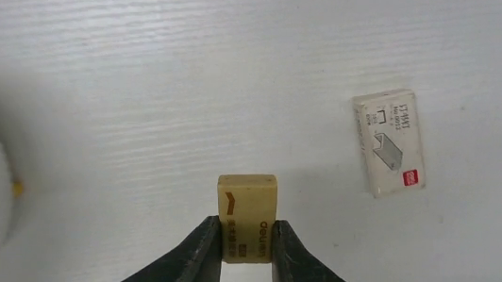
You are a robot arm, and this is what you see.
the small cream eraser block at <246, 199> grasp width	2.1 cm
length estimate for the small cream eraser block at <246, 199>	3.5 cm
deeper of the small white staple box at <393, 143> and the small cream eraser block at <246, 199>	the small white staple box
